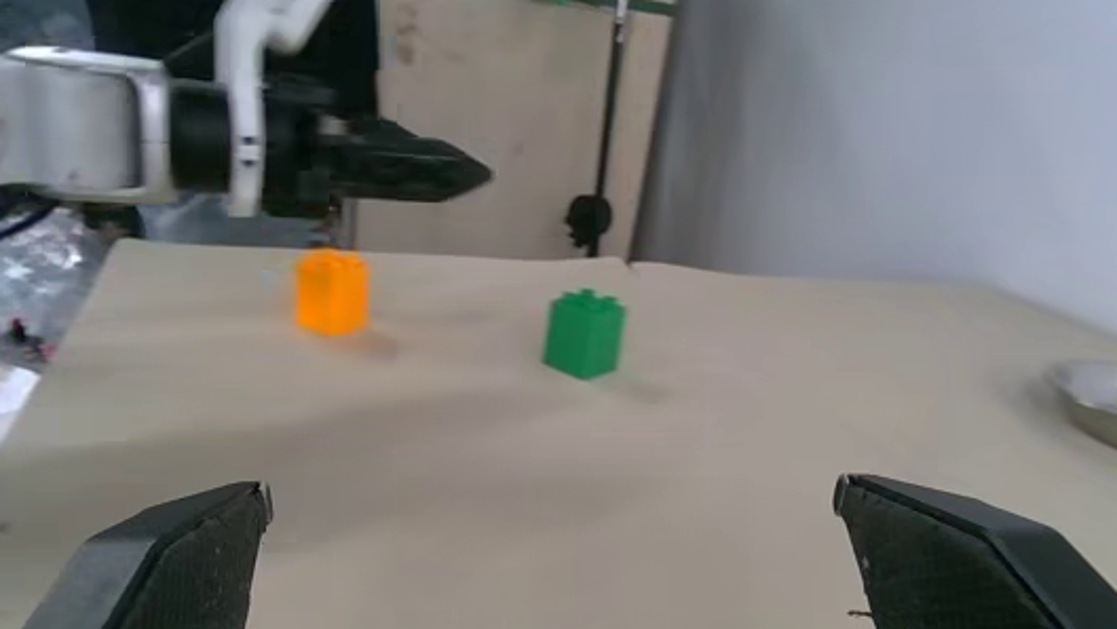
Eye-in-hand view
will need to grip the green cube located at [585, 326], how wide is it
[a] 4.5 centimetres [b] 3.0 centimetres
a
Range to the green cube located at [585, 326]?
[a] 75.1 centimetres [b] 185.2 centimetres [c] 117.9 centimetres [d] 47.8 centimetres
d
